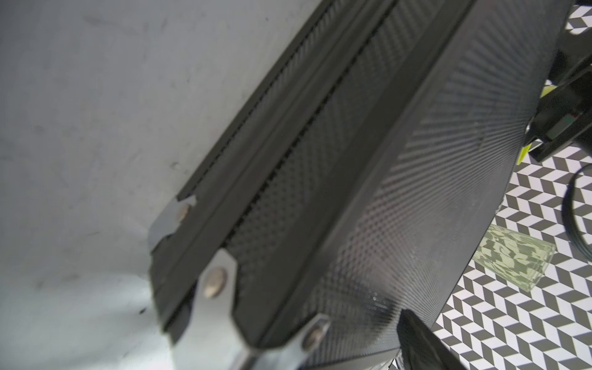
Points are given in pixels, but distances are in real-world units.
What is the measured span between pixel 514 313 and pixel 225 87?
2.275ft

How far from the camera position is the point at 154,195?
2.72 inches

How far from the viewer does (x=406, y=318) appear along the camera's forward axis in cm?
8.2

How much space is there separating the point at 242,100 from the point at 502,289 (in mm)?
661

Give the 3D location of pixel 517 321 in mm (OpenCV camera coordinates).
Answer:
(475, 274, 456)

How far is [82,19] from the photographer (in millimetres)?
45

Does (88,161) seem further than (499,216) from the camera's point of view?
No

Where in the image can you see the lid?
(416, 192)

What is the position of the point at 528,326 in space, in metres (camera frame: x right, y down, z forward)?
(0.491, 0.278, 0.446)

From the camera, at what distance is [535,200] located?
0.471m

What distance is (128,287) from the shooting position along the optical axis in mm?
75

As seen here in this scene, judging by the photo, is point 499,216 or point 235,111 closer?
point 235,111

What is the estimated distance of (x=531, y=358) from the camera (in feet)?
1.462

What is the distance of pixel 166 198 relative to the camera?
72mm

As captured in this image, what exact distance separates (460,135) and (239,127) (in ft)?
0.240

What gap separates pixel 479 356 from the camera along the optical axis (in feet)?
1.624

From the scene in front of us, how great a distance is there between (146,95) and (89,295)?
6.4cm
